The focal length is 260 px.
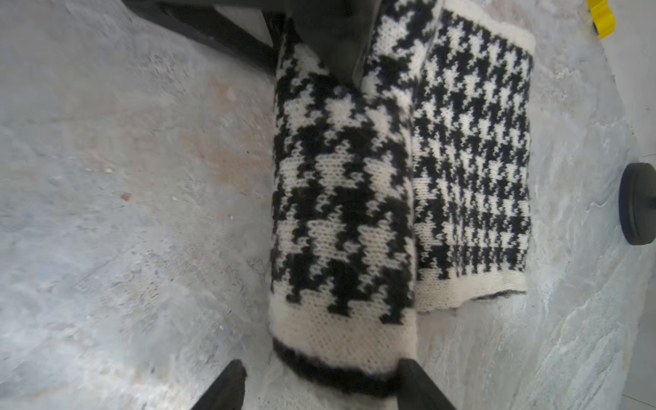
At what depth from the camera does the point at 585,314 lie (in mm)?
323

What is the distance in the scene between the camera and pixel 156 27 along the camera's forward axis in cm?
12.9

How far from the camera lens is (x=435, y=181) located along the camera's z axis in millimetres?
191

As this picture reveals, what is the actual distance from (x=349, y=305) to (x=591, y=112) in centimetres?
45.3

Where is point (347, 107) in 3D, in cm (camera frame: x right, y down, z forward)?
(0.8, -3.7, 11.0)

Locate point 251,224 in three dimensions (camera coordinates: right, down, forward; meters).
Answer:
(-0.043, 0.011, 0.143)

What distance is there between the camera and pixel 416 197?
0.595ft

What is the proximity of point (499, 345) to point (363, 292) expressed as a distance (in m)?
0.232

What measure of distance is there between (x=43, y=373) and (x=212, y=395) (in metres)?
0.092

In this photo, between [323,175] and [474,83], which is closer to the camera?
[323,175]

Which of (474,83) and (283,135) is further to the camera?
(474,83)

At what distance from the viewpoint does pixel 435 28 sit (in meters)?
0.137

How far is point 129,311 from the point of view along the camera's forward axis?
115mm

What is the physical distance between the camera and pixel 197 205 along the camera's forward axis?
0.432 feet

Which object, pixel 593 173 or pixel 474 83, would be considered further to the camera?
pixel 593 173

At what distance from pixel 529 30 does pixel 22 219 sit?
0.427 metres

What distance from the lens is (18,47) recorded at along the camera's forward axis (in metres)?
0.106

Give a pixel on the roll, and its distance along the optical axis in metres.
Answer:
[341,201], 0.100 metres
